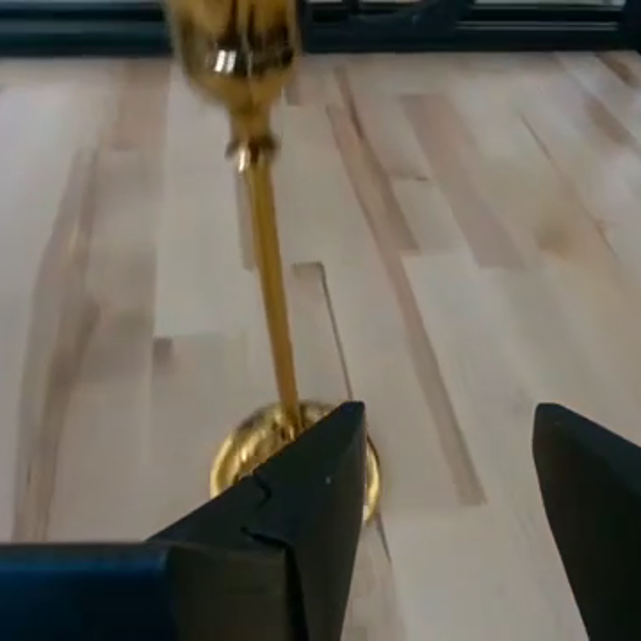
Sideways and up-down adjustment to point the claw at the gold stemmed holder near (235,36)?
A. right by 3.8 cm, then up by 6.8 cm
B. right by 3.8 cm, then down by 6.8 cm
C. left by 3.8 cm, then up by 6.8 cm
D. left by 3.8 cm, then down by 6.8 cm
C
The gold stemmed holder near (235,36): how far in front of the fingers, along the direction the hand points?
1.0 cm.
